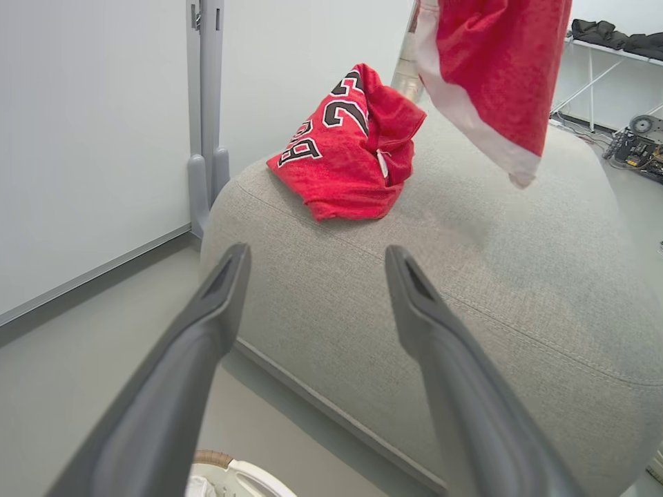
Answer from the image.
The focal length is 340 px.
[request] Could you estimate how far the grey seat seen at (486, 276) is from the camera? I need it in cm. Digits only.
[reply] 33.9
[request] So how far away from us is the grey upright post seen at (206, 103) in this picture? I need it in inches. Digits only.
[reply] 25.0
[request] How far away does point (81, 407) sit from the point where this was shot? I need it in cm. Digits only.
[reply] 45.7
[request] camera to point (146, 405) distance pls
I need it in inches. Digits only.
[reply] 2.2
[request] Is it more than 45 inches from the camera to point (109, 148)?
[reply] No
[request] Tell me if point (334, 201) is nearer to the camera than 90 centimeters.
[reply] Yes
